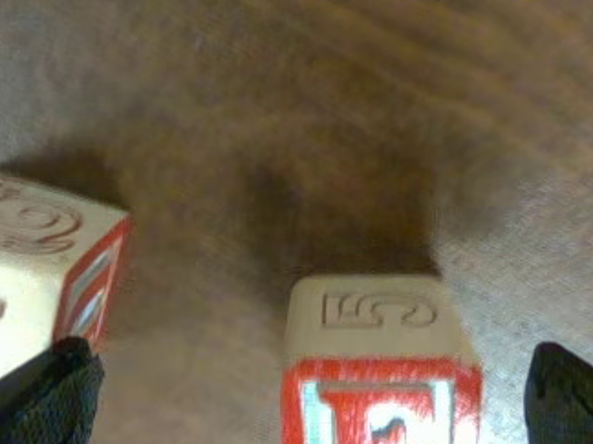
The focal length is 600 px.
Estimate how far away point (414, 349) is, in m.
0.091
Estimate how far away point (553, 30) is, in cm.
10.7
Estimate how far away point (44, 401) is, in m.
0.077
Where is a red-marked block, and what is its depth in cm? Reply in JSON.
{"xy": [383, 380], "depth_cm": 8.8}
